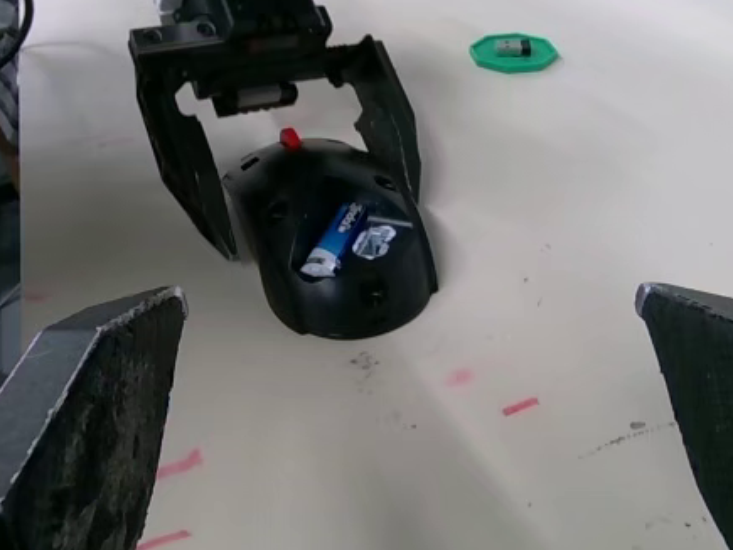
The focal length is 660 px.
**Question:** Depth of the receiver seen at column 521, row 43 minus depth of the battery seen at column 344, row 231? Use a full sentence.
**Answer:** The receiver seen at column 521, row 43 is more remote from the camera than the battery seen at column 344, row 231 by 16 centimeters.

**Question:** What is the distance between the camera and the point at column 93, row 166? Use a full sentence.
**Answer:** The range from the camera to the point at column 93, row 166 is 31 centimeters.

**Question:** i need the depth for the point at column 695, row 346
Use a full sentence.
**Answer:** In this image, the depth of the point at column 695, row 346 is roughly 9 centimeters.

**Question:** How far from the battery seen at column 344, row 231 is the receiver seen at column 521, row 43? Use a full sentence.
**Answer:** The 3D distance between the receiver seen at column 521, row 43 and the battery seen at column 344, row 231 comes to 22 centimeters.

**Question:** For this image, determine the depth of the point at column 361, row 427. Use a full sentence.
**Answer:** The photo places the point at column 361, row 427 at a depth of 20 centimeters.

**Question:** am i right that the point at column 80, row 468 is further from camera than the point at column 499, row 95
Answer yes or no.
**Answer:** no

**Question:** How far off is the point at column 24, row 304 from whoever took this picture? Use a full sentence.
**Answer:** From the lens, the point at column 24, row 304 is about 24 centimeters away.

